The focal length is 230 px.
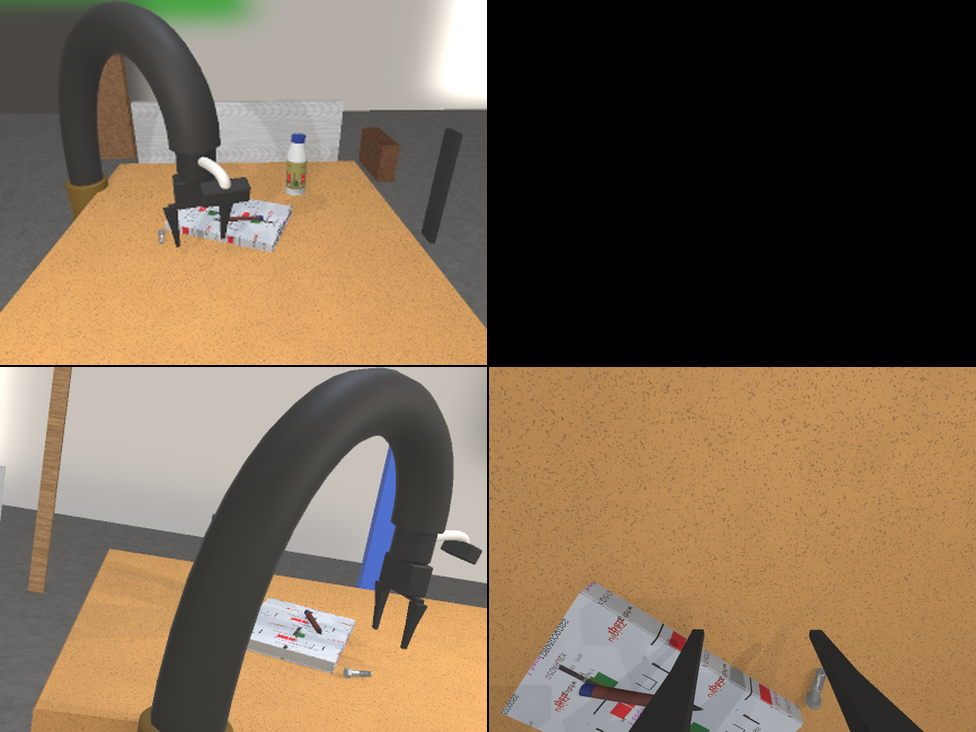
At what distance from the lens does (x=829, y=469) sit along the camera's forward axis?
144 millimetres

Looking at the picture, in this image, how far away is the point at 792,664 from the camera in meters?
0.194

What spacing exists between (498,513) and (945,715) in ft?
1.318

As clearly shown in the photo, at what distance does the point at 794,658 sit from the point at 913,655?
0.329 ft

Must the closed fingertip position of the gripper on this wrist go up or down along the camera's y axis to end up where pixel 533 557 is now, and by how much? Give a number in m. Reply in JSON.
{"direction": "up", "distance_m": 0.046}

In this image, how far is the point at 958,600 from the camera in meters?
0.175

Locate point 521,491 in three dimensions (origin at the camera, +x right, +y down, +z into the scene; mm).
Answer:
(-135, -37, 146)

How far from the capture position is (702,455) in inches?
5.53

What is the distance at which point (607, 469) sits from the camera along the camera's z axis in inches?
5.61

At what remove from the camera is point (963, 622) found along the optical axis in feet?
0.596

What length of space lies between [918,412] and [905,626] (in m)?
0.153

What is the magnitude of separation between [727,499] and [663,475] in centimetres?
4.2

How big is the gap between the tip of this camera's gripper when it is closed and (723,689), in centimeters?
7.3

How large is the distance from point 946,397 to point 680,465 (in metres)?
0.160

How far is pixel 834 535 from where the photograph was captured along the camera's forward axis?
15.8cm

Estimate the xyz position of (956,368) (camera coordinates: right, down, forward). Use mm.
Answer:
(124, -101, 127)

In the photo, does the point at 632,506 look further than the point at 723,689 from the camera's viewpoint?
No

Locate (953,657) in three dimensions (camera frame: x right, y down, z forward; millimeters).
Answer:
(185, 90, 193)

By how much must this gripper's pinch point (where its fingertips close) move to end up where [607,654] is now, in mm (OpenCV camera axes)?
(-107, 25, 26)

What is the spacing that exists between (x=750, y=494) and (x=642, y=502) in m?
0.070

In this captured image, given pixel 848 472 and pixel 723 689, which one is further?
pixel 723 689

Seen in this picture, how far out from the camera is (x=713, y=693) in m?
0.182

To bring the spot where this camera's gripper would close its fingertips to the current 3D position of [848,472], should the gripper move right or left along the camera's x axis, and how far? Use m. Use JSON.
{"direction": "right", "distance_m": 0.058}

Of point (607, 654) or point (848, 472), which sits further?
point (607, 654)

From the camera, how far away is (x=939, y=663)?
0.195 meters
